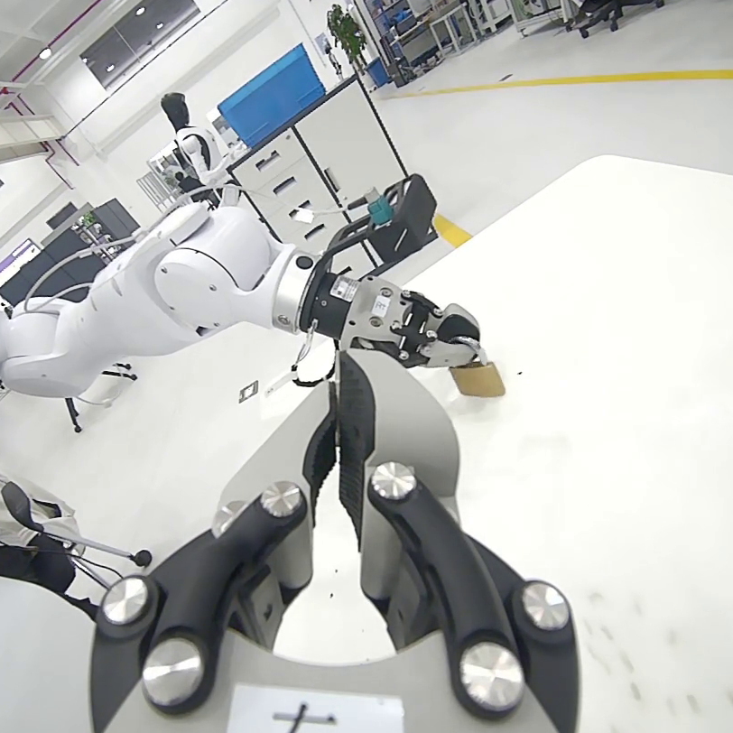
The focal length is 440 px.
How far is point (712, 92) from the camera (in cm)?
188.9
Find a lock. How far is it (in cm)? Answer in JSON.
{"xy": [480, 380], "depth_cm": 39.6}
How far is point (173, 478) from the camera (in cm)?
217.7
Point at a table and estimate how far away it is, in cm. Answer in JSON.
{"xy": [685, 306], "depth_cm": 34.2}
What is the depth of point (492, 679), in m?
0.060
